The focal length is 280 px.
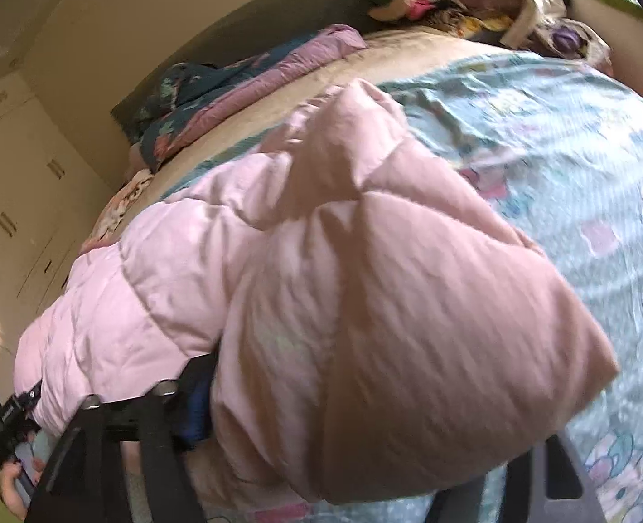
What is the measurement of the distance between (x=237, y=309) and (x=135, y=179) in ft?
4.433

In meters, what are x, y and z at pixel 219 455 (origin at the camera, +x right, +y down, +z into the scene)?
(-0.033, 0.063, 0.070)

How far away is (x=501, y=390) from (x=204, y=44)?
2168mm

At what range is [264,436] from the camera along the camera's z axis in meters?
0.062

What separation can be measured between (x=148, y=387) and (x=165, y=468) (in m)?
0.072

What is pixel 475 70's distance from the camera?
329 millimetres

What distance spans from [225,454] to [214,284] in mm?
74

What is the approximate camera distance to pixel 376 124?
82 millimetres

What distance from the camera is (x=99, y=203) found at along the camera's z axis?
2.041 meters

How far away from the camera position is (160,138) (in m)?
1.113

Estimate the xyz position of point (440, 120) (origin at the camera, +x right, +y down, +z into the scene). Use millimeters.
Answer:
(144, -168, 281)

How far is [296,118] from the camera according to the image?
20.5cm

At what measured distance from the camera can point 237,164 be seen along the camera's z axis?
0.186m

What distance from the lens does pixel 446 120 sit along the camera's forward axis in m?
0.273

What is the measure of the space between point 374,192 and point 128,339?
14.0 cm

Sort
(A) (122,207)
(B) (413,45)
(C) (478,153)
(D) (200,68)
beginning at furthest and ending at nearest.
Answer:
(D) (200,68), (A) (122,207), (B) (413,45), (C) (478,153)

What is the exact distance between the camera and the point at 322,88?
65.0 centimetres

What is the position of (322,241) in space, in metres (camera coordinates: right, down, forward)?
(0.000, -0.005, 0.075)

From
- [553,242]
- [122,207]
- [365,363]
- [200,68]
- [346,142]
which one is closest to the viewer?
[365,363]

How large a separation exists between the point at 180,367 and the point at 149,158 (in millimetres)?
1490

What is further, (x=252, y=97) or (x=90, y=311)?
(x=252, y=97)

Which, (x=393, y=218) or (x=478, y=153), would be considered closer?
(x=393, y=218)

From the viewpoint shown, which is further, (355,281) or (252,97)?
(252,97)
